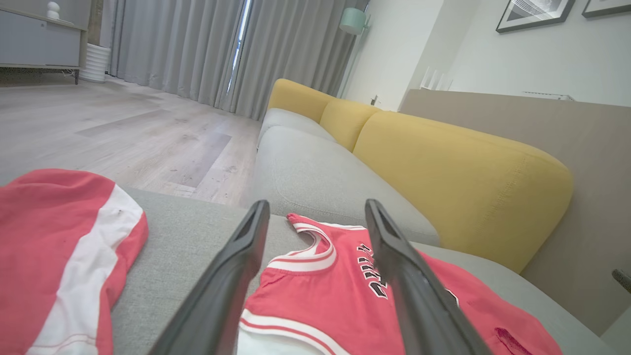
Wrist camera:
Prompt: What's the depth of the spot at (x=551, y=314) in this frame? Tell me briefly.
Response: 0.418 meters, roughly.

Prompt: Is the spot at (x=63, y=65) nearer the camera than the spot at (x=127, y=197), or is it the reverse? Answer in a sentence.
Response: Pretty sure it's the spot at (x=127, y=197).

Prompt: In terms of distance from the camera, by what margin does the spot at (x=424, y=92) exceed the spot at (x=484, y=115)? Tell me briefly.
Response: 0.504 meters behind.

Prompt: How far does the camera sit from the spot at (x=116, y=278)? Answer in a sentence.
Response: It's about 0.197 meters away.

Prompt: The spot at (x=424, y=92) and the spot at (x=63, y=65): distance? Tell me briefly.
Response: Close to 2.863 meters.

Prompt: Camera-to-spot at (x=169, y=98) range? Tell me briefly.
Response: Roughly 2.843 meters from the viewpoint.

